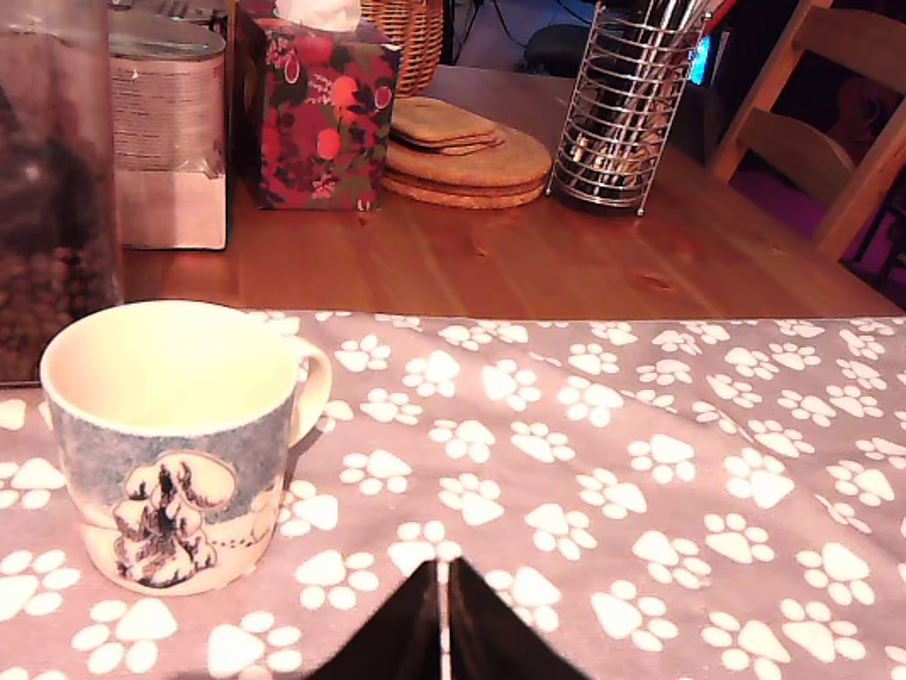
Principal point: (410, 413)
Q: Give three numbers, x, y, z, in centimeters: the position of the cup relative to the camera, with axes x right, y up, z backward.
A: (-8.7, 0.4, -29.1)
